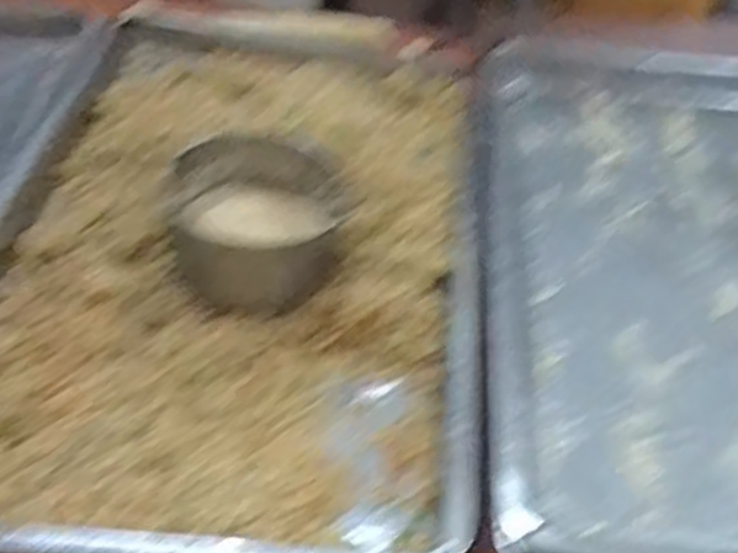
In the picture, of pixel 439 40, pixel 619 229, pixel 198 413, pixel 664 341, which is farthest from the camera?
pixel 439 40

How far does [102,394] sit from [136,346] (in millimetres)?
46

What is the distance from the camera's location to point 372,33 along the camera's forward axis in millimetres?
984

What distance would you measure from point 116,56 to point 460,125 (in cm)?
36.2

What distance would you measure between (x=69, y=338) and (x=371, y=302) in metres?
0.22

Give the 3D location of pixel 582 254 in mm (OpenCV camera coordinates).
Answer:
(185, -19, 714)

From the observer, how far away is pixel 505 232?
0.69 metres

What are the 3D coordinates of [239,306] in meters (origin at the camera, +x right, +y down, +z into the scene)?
(-0.100, 0.023, 0.651)

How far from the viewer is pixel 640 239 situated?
0.74 metres

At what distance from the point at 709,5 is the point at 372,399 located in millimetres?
2322

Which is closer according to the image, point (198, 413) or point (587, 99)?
point (198, 413)

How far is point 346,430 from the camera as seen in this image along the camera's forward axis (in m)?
0.60

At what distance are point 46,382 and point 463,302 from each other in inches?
12.03

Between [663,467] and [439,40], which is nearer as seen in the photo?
[663,467]

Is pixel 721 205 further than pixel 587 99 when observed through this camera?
No

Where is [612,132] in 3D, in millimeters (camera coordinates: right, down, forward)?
(253, -149, 853)

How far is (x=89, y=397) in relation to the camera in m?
0.59

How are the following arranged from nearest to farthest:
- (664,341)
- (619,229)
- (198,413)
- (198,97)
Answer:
(198,413) < (664,341) < (619,229) < (198,97)

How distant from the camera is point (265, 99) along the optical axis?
0.82 meters

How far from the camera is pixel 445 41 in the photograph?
3.271 ft

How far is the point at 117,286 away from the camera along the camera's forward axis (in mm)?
643

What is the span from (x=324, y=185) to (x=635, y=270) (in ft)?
0.92

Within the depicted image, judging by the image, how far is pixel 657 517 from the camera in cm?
53.9
